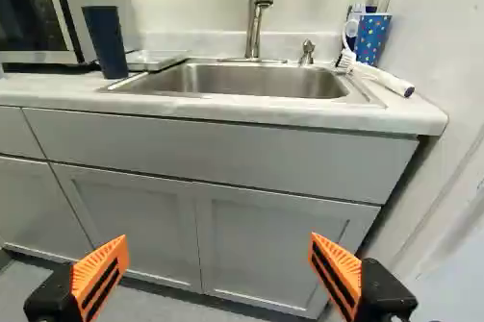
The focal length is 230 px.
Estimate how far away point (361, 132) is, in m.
0.433
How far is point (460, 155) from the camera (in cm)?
35.3
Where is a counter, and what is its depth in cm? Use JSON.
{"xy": [35, 91], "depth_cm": 56.8}
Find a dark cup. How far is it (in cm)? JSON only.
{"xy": [107, 41], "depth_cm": 59.9}
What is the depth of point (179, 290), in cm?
103.0
